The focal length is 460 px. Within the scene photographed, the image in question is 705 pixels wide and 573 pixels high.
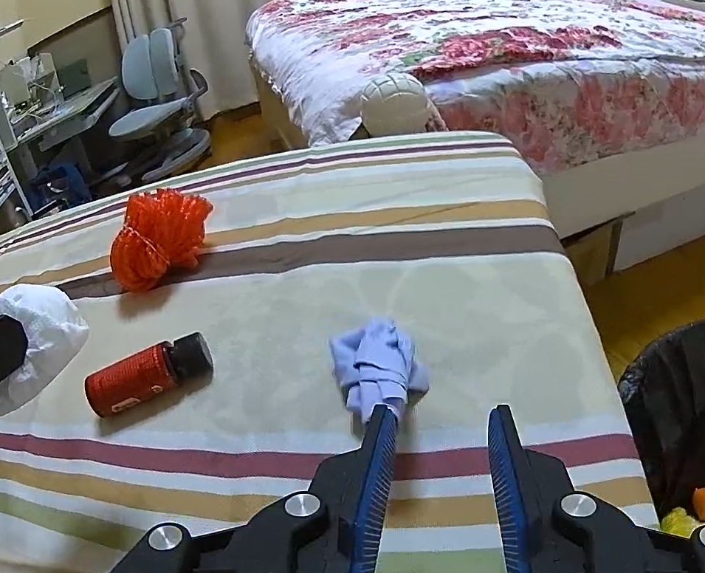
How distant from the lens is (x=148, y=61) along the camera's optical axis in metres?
2.08

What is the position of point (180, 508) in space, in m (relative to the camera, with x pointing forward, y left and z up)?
(0.167, 0.077, -0.090)

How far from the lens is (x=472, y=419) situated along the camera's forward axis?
174 mm

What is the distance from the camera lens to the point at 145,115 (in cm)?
207.7

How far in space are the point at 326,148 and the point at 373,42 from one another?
1.651ft

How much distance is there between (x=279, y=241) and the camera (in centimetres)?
30.3

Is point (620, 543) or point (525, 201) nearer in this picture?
point (620, 543)

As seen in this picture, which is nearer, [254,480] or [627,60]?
[254,480]

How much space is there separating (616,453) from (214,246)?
0.28 meters

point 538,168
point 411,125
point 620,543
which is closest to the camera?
point 620,543

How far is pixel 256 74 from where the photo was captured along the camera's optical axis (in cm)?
196.7

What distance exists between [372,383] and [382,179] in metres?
0.21

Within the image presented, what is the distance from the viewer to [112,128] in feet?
6.80

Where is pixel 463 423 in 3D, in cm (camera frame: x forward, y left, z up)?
(17.4, -4.3, -5.5)

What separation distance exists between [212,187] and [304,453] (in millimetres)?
304

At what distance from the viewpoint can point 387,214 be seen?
11.91 inches

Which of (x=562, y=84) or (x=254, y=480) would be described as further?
(x=562, y=84)

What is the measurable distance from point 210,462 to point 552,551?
15.6 cm

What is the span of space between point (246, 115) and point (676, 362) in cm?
287.7

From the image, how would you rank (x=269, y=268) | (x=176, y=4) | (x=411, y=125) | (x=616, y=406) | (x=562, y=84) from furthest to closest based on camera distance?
(x=176, y=4) > (x=562, y=84) > (x=411, y=125) > (x=269, y=268) > (x=616, y=406)

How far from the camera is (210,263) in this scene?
30.2 cm

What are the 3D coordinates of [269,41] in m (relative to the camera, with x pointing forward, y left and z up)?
(1.264, 0.290, 0.754)

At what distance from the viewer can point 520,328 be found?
0.21 metres
